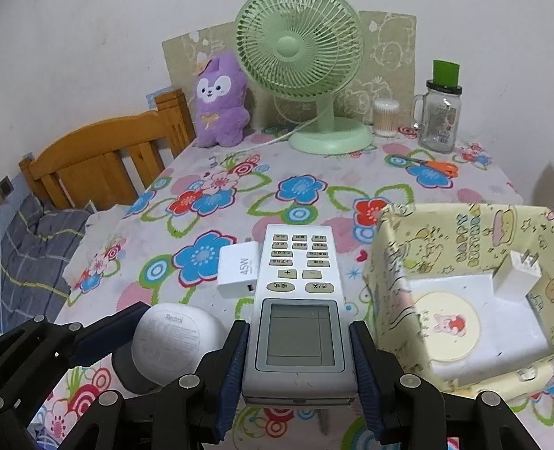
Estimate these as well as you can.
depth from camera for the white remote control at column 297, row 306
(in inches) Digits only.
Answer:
4.8
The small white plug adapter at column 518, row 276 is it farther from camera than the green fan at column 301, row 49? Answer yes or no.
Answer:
no
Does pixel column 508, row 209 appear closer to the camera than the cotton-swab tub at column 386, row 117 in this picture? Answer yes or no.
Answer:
yes
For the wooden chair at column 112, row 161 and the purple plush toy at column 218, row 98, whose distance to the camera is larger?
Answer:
wooden chair
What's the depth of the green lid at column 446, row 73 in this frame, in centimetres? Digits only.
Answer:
37.9
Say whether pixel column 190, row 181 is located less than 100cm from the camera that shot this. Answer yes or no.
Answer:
yes
